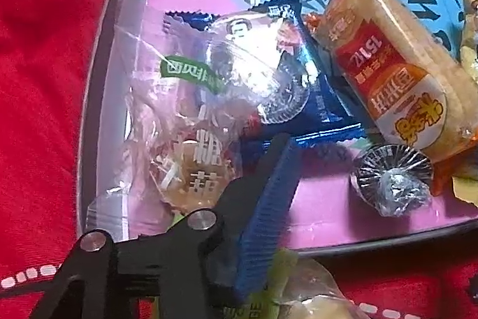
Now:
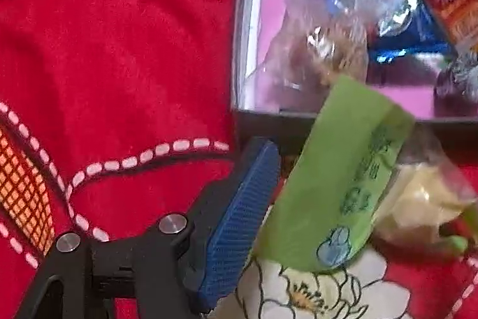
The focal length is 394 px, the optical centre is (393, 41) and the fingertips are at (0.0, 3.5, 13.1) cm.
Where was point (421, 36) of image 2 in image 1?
[323, 116]
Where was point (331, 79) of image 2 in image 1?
[183, 208]
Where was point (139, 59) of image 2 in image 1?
[9, 156]
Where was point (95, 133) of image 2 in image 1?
out of view
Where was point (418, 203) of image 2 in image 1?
out of view
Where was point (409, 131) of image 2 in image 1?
[294, 267]
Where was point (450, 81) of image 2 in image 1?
[359, 184]
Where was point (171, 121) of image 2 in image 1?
[37, 238]
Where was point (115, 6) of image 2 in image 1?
out of view
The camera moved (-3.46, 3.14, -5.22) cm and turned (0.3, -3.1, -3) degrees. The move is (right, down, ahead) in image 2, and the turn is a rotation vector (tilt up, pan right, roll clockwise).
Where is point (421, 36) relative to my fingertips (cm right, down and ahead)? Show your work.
Match in image 1: (323, 116)
Lens distortion: small
Corrected for the turn = (323, 116) rotated by (-0.3, 3.1, 3) degrees = (341, 114)
Disparity in x = 341 - 421 = -80 px
Pixels from centre = 341 - 393 = -52 px
Depth = (focal length * move right - pixels from centre * move ahead) / disparity = (394 * (-3.46) - (-52) * (-5.22)) / (-80) = (-1363.24 - 271.44) / (-80) = -1634.68 / (-80) = 20.4 cm
Right of the camera = (x - centre x) * depth / focal length = (421 - 393) * 20.4 / 394 = 1.4 cm
Down from the camera = (y - centre y) * depth / focal length = (36 - 41) * 20.4 / 394 = -0.3 cm
From the fingertips = (right, down, depth) - fingertips = (1.4, -0.3, 20.4) - (0.0, 3.5, 13.1) = (1.4, -3.8, 7.3) cm
Is that point where the fingertips would close? no
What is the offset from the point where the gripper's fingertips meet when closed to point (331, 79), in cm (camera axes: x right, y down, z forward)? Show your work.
Match in image 1: (183, 208)
Lens distortion: too large to triangulate
Depth by eye: about 14.8 cm
Right of the camera = (x - centre x) * depth / focal length = (331 - 393) * 14.8 / 394 = -2.3 cm
Down from the camera = (y - centre y) * depth / focal length = (79 - 41) * 14.8 / 394 = 1.4 cm
From the fingertips = (right, down, depth) - fingertips = (-2.3, 1.4, 14.8) - (0.0, 3.5, 13.1) = (-2.3, -2.1, 1.7) cm
Is that point where the fingertips would close? no
